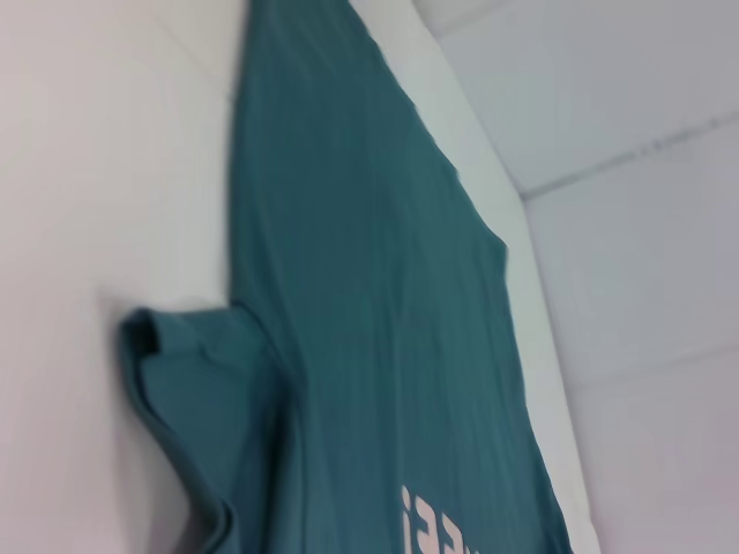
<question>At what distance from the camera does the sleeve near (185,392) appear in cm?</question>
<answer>27.4 cm</answer>
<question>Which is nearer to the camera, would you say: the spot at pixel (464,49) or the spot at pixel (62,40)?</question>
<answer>the spot at pixel (62,40)</answer>
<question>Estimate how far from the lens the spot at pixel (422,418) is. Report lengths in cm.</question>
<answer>49.0 cm</answer>
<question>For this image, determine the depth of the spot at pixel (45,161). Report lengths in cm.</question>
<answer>25.4 cm</answer>
